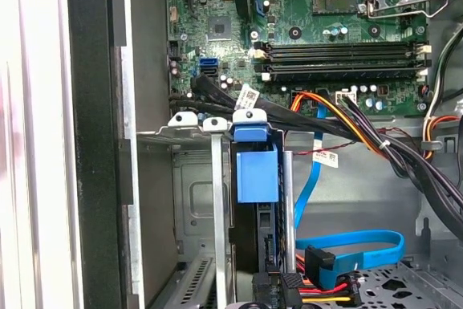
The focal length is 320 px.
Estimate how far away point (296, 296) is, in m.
0.133
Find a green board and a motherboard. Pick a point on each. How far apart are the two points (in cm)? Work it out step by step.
Green board: pixel (313, 10), depth: about 29.9 cm
Motherboard: pixel (284, 32), depth: about 30.1 cm
Difference across the image: about 3.4 cm
Depth difference = 30.1 - 29.9 = 0.2 cm
Total distance = sqrt(difference across the image^2 + depth difference^2) = sqrt(3.4^2 + 0.2^2) = 3.4 cm
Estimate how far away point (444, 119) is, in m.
0.275
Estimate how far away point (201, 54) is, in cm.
30.1
